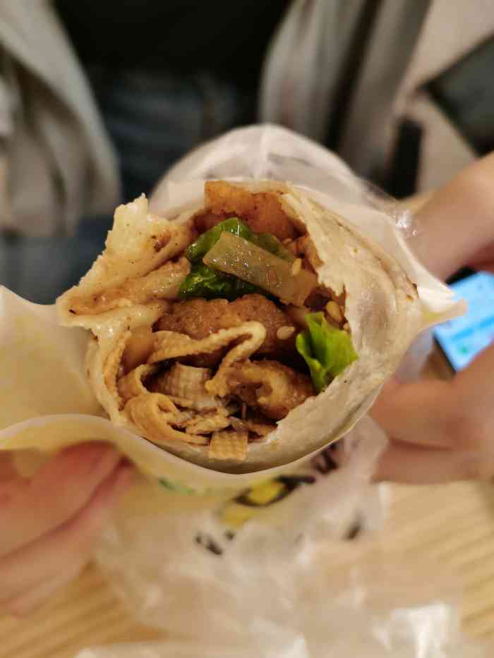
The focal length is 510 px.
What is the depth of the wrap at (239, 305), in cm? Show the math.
Edges: (60, 316), (418, 316)
Physical size ≈ 10.9 cm
Size in the image = 418 - 60 = 358 px
Distance = focal length * physical size / size in the image = 510 * 10.9 / 358 = 15.5 cm
